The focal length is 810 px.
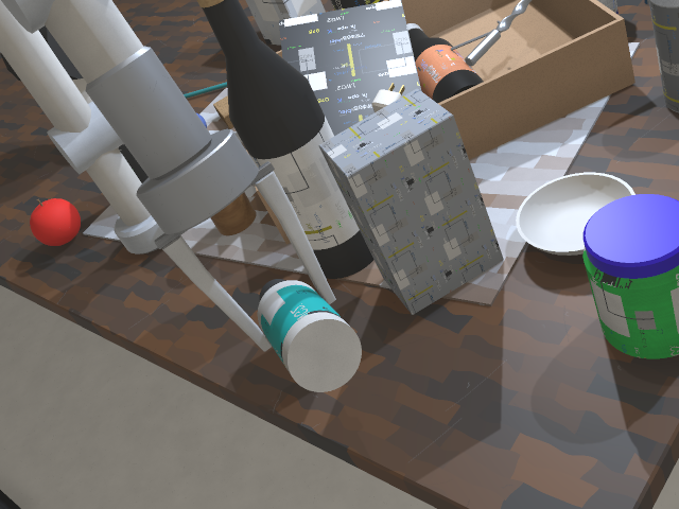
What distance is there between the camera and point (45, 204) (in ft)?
3.349

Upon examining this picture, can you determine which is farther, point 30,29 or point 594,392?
point 594,392

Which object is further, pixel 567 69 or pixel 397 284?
pixel 567 69

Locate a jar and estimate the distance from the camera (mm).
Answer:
(636, 274), 530 mm

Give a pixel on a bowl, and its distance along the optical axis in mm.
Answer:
(567,210), 725 mm

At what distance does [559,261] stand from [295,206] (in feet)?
0.779

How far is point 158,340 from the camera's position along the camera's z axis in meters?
0.826

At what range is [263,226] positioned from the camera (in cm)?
90.1

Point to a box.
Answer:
(415,198)

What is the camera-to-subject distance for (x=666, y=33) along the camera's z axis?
71.9cm

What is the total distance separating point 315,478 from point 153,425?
434 millimetres

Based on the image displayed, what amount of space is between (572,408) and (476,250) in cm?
17.1

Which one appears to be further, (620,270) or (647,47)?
(647,47)

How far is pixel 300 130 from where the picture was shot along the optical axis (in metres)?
0.684

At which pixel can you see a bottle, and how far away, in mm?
(308, 335), 517 mm

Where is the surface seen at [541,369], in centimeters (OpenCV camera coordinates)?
(15.5, 8.8, 61.7)

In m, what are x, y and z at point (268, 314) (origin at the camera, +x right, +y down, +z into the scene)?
(-0.050, 0.043, 0.576)

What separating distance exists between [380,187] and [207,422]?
1112 millimetres

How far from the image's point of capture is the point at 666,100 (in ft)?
2.552

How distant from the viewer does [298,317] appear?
0.532m

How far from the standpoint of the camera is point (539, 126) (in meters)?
0.840
